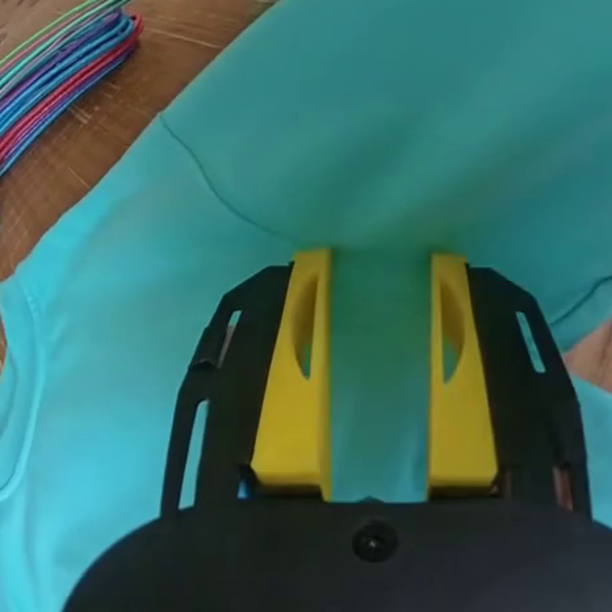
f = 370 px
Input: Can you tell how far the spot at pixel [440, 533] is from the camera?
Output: 4.9 cm
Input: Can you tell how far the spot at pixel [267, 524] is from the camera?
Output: 5.5 cm
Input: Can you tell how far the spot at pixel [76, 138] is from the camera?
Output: 40.0 cm
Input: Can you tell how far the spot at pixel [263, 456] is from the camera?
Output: 7.1 cm
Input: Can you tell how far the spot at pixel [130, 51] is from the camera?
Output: 43.1 cm
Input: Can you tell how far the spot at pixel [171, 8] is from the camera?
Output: 46.0 cm
